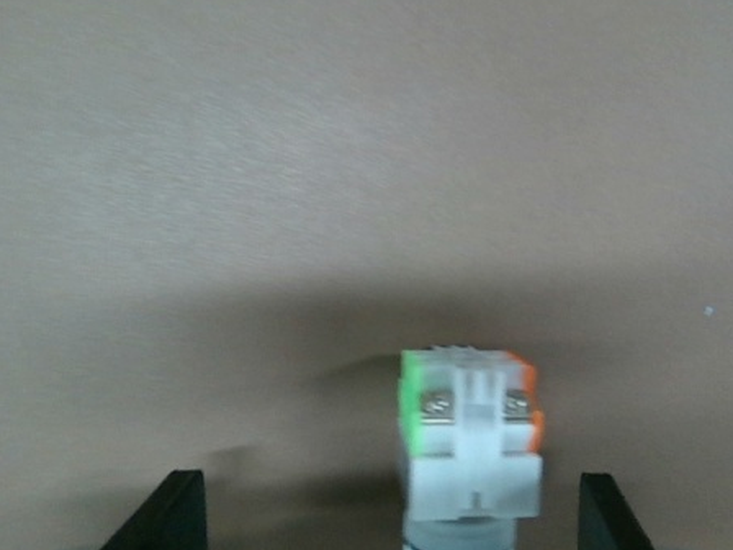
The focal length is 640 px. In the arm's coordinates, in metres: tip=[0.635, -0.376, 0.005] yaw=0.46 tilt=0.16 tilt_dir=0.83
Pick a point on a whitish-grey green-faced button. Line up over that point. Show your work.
Whitish-grey green-faced button: at (470, 477)
Going straight down, the gripper lands at: (394, 487)
Offset right in the image ≈ 0.015 m
Offset up in the image ≈ 0.012 m
Image right, in the arm's axes = (cos(yaw), sin(yaw)) = (cos(0.46), sin(0.46)) = (0.896, 0.444)
Image up, in the arm's axes = (-sin(yaw), cos(yaw)) = (-0.444, 0.896)
Move = offset right * image right + offset up * image up = 0.015 * (0.896, 0.444) + 0.012 * (-0.444, 0.896) = (0.008, 0.017) m
Target = tip + move = (0.635, -0.376) + (0.008, 0.017) = (0.643, -0.359) m
Distance to move = sqrt(0.008^2 + 0.017^2) = 0.019 m
Already lined up (within 0.02 m)? 0.019 < 0.02, so yes
